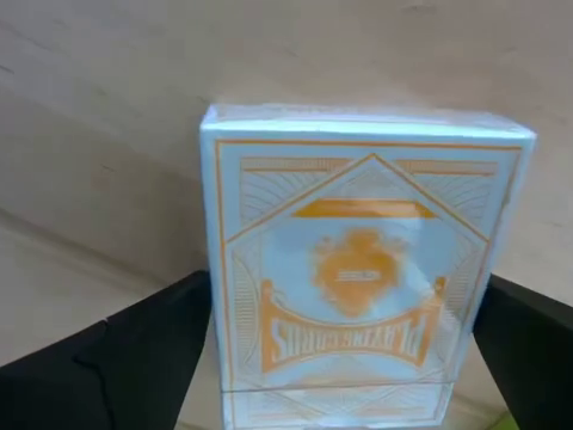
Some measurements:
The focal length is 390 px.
1. How much farther from the camera is point [384, 360] than point [346, 180]?
Approximately 0.021 meters
2. When you look at this photo, can you tell me which of the two, point [225, 407] or point [528, 32], is positioned farther away from the camera that took it?
Point [225, 407]
3. For point [59, 65] and point [198, 265], which is farther from the camera?
Point [198, 265]
4. Find the distance between point [357, 121] and the camera.
Approximately 0.079 meters
